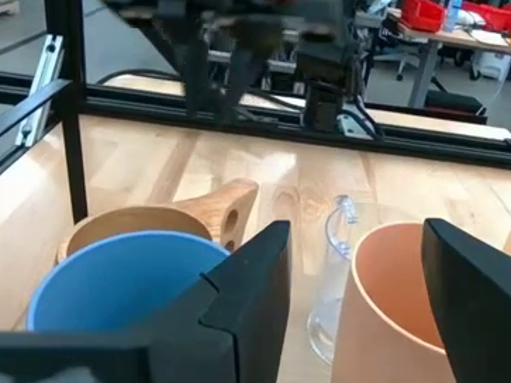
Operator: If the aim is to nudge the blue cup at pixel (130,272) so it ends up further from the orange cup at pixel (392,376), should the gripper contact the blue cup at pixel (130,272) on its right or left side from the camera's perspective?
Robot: right
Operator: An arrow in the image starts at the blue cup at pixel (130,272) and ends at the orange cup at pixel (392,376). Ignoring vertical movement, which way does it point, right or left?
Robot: right
